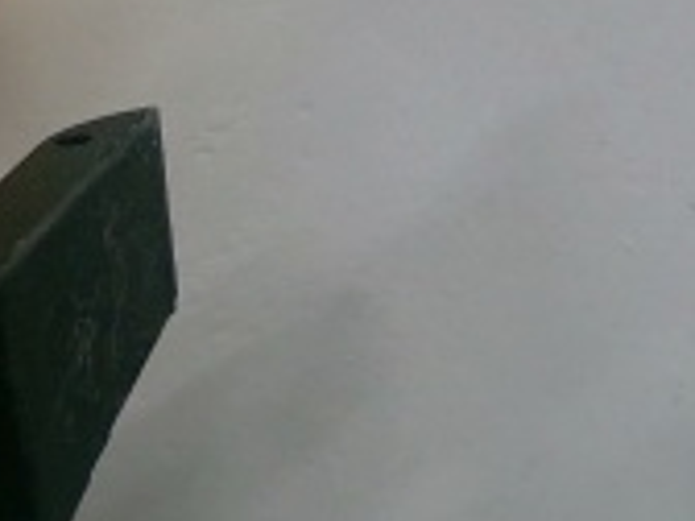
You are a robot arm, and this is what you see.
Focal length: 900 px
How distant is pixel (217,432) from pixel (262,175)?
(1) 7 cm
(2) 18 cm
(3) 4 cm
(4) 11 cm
(3) 4 cm

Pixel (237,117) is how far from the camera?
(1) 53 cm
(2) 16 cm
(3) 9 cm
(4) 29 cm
(2) 16 cm

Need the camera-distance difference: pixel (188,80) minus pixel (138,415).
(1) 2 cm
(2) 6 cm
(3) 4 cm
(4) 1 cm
(1) 2 cm

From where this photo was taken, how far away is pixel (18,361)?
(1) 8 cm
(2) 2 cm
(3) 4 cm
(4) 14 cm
(1) 8 cm

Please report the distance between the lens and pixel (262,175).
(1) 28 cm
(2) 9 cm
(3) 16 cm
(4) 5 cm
(3) 16 cm

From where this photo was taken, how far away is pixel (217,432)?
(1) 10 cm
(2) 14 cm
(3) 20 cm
(2) 14 cm

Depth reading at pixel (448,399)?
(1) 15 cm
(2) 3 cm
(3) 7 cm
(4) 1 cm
(1) 15 cm

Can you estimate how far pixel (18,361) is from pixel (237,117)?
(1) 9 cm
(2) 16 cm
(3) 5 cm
(1) 9 cm

